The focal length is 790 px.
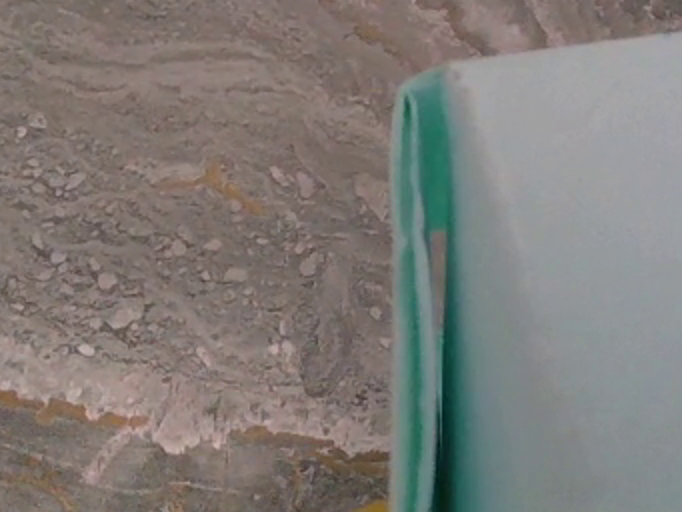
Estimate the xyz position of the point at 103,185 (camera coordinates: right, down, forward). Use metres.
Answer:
(-0.045, -0.014, 0.158)

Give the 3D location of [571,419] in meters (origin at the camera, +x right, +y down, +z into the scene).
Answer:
(0.020, 0.014, 0.066)

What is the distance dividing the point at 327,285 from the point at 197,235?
29 millimetres

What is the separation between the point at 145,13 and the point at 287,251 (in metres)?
0.055

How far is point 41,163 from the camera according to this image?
15.4 cm

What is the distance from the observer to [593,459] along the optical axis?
63mm

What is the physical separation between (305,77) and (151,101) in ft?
0.106

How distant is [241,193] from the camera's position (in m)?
0.166

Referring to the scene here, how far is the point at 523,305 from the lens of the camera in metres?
0.076

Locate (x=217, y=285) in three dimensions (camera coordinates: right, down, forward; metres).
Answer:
(-0.025, 0.006, 0.164)

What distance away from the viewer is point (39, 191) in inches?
6.06

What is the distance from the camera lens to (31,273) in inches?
6.03

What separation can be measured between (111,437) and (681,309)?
0.118 metres

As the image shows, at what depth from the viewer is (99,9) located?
0.158m

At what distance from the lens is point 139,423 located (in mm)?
159

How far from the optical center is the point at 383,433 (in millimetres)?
175

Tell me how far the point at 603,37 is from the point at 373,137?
0.071 m
